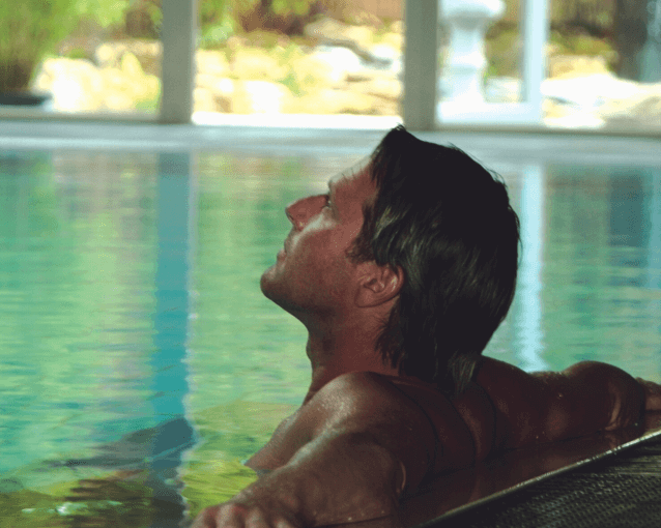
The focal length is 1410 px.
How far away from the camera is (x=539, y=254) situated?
15.9 ft

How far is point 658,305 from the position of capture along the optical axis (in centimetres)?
376

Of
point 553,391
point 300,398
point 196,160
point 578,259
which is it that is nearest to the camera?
point 553,391

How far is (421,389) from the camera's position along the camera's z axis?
1.81 metres

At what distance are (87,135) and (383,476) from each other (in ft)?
36.3

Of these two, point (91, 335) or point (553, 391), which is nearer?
point (553, 391)

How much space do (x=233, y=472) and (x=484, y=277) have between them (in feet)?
1.50

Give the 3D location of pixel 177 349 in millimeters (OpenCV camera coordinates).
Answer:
(-328, 184, 3040)

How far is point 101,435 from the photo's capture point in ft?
7.32

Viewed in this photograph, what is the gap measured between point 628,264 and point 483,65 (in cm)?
878

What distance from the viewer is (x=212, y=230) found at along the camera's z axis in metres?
5.28

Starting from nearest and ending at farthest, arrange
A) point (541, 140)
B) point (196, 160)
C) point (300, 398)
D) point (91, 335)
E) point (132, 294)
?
point (300, 398) → point (91, 335) → point (132, 294) → point (196, 160) → point (541, 140)

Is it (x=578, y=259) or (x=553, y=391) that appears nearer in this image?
(x=553, y=391)

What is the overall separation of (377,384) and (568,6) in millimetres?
11904

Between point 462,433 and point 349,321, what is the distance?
0.21m

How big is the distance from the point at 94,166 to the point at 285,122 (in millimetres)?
5392

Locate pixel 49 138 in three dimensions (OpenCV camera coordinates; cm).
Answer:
(-235, -105, 1182)

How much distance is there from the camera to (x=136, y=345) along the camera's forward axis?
3043 mm

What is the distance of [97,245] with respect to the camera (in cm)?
474

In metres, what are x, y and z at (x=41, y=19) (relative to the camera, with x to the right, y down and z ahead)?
(-2.83, -2.40, 13.85)

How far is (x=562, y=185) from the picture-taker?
7.75 metres

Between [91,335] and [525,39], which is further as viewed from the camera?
[525,39]

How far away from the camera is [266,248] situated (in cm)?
475
